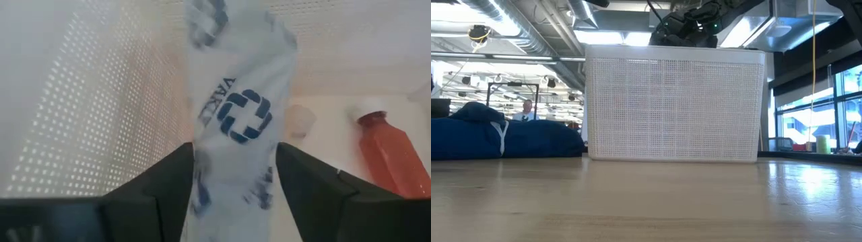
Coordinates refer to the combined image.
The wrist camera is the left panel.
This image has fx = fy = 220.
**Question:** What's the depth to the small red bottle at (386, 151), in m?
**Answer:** 0.223

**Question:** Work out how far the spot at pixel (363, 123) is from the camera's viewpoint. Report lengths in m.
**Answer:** 0.240

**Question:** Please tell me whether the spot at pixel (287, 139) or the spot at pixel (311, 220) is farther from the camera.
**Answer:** spot at pixel (287, 139)

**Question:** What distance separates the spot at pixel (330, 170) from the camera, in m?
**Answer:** 0.078

